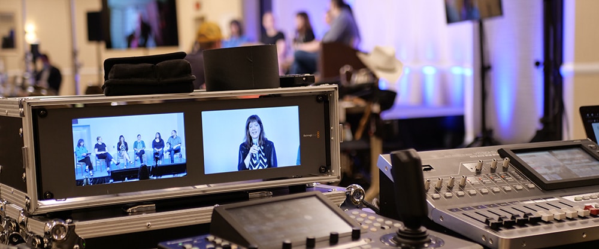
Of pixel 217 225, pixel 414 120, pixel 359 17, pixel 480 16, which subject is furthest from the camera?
pixel 359 17

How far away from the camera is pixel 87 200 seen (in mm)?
1317

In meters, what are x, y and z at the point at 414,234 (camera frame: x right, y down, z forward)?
(0.22, 0.21, 1.19)

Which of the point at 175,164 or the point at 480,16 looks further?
the point at 480,16

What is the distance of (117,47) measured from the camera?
5.99 meters

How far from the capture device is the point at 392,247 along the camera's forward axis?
3.89 ft

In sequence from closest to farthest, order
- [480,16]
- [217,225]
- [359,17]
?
1. [217,225]
2. [480,16]
3. [359,17]

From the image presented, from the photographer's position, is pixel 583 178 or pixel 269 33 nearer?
pixel 583 178

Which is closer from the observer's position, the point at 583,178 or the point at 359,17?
the point at 583,178

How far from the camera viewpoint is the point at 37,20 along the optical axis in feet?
40.1

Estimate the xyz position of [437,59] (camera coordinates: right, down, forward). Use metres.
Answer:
(1.54, -0.72, 7.05)

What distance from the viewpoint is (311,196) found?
1331 mm

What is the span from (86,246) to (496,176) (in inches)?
37.5

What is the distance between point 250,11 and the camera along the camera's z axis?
11641mm

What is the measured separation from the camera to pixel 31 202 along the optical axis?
50.1 inches

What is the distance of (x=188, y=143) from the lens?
139 centimetres

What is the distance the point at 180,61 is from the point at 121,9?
5.26 metres

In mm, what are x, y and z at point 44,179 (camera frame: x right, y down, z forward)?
(-520, 112, 1291)

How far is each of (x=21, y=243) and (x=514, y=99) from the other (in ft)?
15.5

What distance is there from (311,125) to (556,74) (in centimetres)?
345

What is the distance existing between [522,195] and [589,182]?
0.21 meters

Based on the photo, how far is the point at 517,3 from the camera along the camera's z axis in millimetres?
5273

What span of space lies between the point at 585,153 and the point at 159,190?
1.09m
